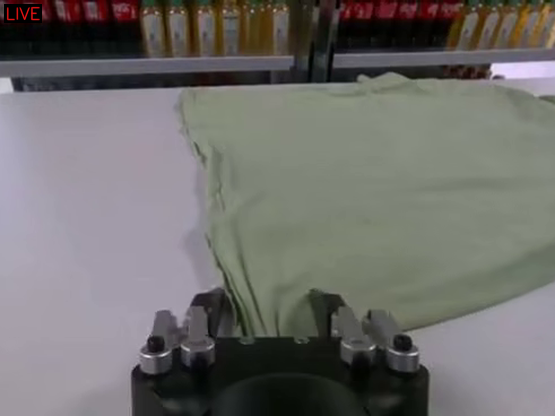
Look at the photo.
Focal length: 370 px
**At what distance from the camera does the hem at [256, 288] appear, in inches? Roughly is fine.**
Approximately 9 inches.

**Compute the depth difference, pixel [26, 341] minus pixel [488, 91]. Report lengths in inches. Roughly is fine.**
Approximately -17 inches.

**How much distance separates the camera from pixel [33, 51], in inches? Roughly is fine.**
Approximately 37 inches.

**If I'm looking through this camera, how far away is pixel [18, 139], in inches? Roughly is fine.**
Approximately 16 inches.

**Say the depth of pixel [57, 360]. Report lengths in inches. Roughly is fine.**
Approximately 8 inches.

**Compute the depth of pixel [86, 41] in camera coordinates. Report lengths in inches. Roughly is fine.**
Approximately 38 inches.

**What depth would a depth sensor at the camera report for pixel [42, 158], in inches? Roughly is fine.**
Approximately 15 inches.

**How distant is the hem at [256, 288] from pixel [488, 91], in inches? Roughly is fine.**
Approximately 23 inches.

